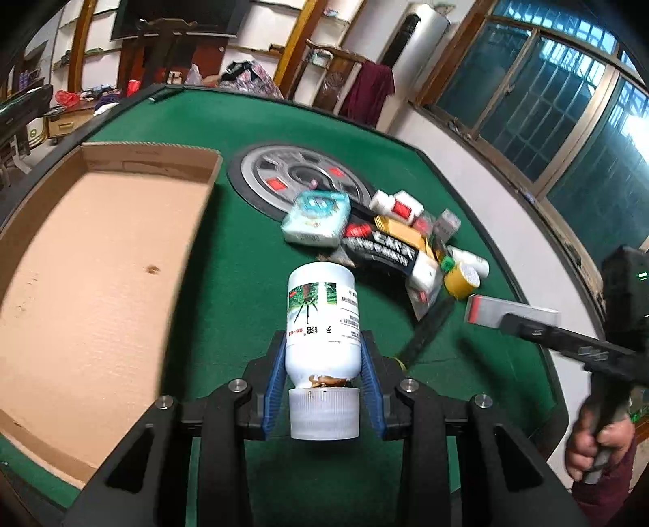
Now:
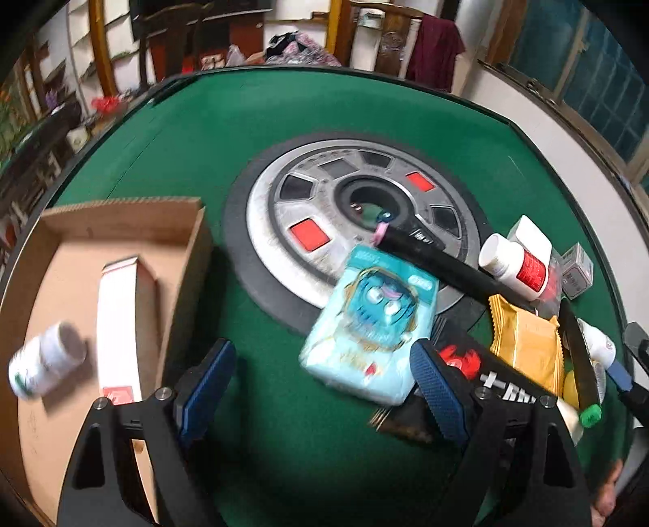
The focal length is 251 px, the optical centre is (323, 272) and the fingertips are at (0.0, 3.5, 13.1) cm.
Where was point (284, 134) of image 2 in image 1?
[256, 138]
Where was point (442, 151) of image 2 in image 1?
[354, 160]
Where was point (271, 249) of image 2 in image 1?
[257, 186]
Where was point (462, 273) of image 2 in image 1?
[361, 210]
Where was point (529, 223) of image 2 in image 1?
[406, 194]
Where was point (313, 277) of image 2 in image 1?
[280, 200]
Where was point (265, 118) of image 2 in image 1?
[240, 127]
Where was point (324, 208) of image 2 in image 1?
[283, 175]
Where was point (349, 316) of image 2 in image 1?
[302, 210]
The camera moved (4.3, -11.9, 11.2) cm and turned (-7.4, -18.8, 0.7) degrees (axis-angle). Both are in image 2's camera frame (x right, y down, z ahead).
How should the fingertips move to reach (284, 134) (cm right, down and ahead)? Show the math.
In image 1: (256, 138)
Lens distortion: too large to triangulate
Estimated depth ~ 22.8 cm
Right of the camera ~ -4.0 cm
Down from the camera ~ -14.3 cm
Offset = (right, down, depth) - fingertips = (-4.0, -14.3, 22.8) - (0.0, 3.5, 13.1) = (-4.0, -17.8, 9.7) cm
Would the fingertips close on that exact spot? no
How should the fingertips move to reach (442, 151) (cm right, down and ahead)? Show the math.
In image 1: (354, 160)
Lens distortion: too large to triangulate
Estimated depth ~ 24.7 cm
Right of the camera ~ 14.1 cm
Down from the camera ~ -14.4 cm
Offset = (right, down, depth) - fingertips = (14.1, -14.4, 24.7) - (0.0, 3.5, 13.1) = (14.1, -17.9, 11.6) cm
Would the fingertips close on that exact spot? no
